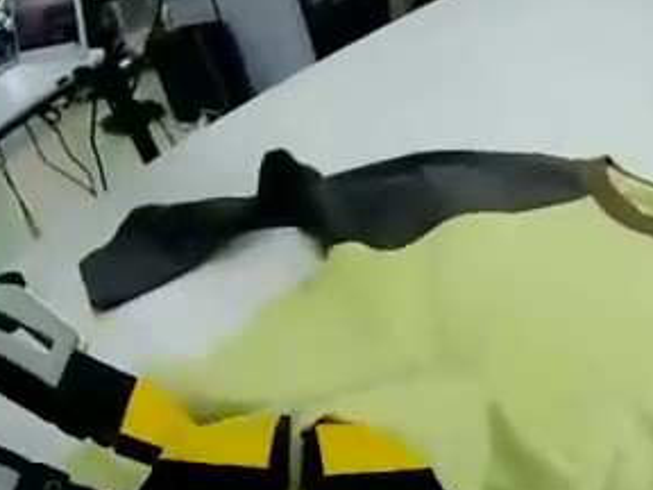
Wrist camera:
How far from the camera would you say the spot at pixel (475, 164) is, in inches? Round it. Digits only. 14
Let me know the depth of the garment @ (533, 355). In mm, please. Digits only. 219
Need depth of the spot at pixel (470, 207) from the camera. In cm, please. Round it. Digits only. 32
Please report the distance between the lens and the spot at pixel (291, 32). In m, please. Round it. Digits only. 2.00
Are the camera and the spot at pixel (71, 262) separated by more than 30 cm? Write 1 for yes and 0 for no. 1
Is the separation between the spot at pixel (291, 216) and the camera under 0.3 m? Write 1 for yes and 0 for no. 0
